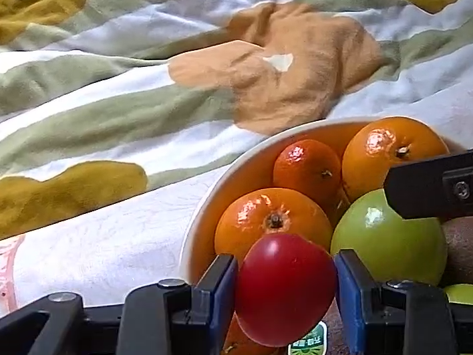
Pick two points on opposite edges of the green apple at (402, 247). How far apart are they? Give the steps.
Actual span ~ 5.4 cm
Opposite edges: (343, 214), (443, 270)
Span in the image = sqrt((443 - 343)**2 + (270 - 214)**2) = 115 px
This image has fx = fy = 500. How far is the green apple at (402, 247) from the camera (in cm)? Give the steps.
Distance from the camera = focal length * actual span / span in the image = 500 * 5.4 / 115 = 23.5 cm
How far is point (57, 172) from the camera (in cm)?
54.1
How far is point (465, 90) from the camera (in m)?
0.39
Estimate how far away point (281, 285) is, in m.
0.13
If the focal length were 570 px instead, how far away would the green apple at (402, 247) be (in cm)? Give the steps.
Distance from the camera = focal length * actual span / span in the image = 570 * 5.4 / 115 = 26.8 cm
